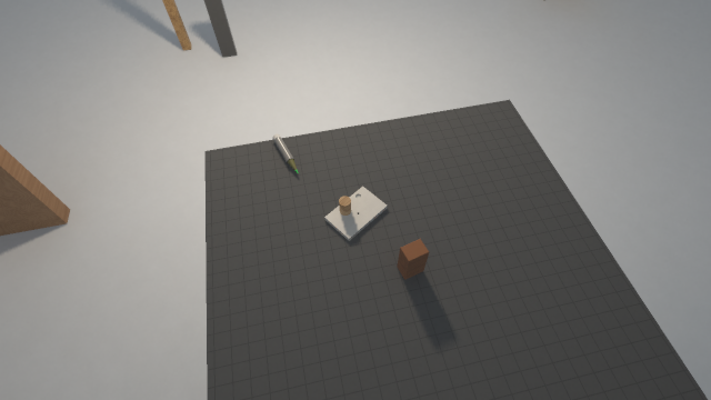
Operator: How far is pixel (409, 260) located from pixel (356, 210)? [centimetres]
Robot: around 18.4 cm
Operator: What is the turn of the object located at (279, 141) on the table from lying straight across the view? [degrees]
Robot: around 61°
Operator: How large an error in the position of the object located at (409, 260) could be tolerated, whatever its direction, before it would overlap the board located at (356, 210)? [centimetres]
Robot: around 10.3 cm
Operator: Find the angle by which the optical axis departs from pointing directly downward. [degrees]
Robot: around 35°
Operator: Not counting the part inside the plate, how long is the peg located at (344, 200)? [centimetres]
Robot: around 3.5 cm
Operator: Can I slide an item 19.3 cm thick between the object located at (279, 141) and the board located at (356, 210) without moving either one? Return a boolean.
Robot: false
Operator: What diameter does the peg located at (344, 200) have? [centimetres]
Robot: around 2.4 cm
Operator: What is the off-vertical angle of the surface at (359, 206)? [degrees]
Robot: around 90°
